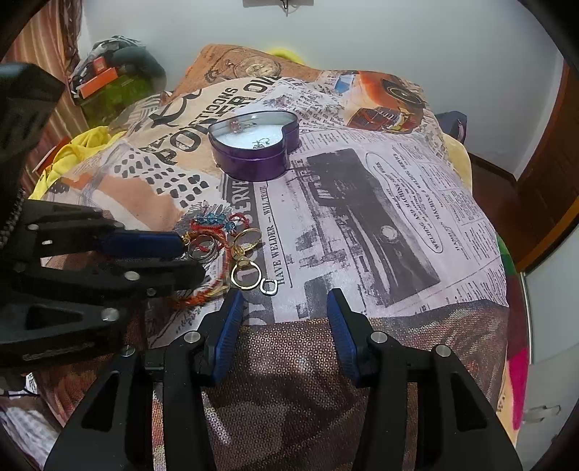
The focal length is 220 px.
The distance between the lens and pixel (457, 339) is 0.097 meters.
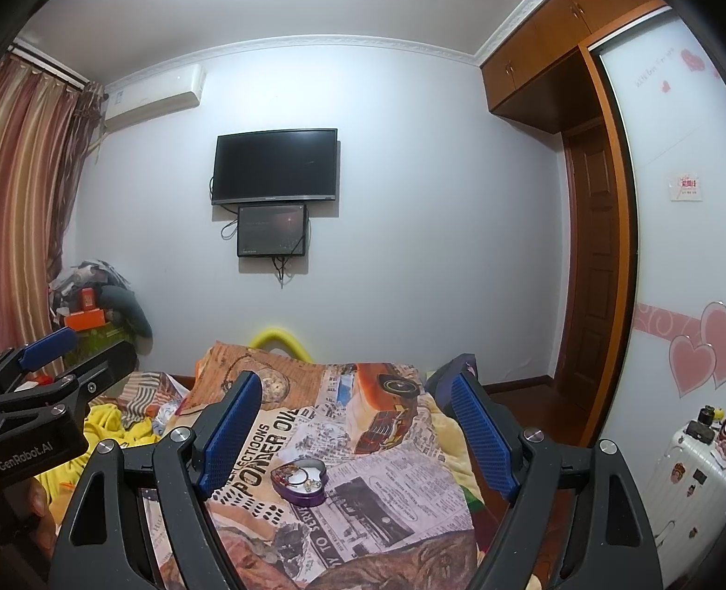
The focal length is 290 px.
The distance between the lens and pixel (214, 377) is 0.794 meters.
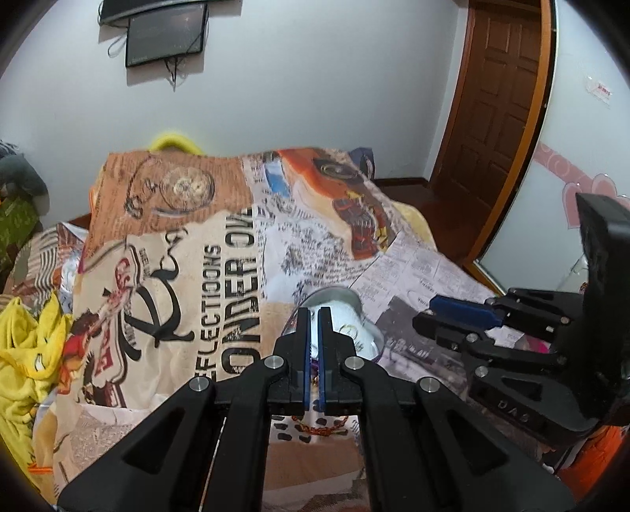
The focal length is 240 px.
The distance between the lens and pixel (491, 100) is 1.174 meters.
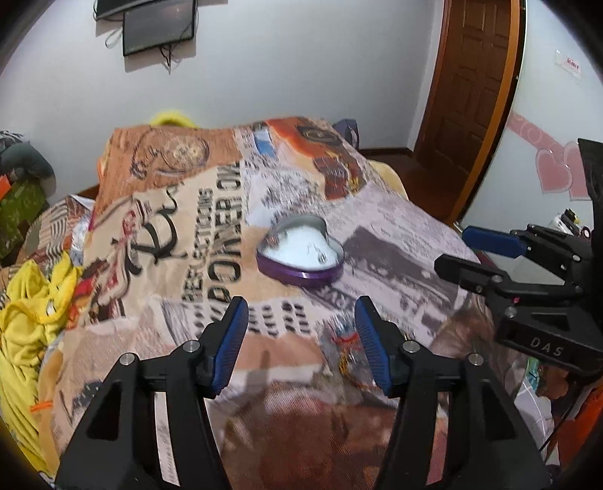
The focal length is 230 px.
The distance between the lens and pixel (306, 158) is 0.588 meters.
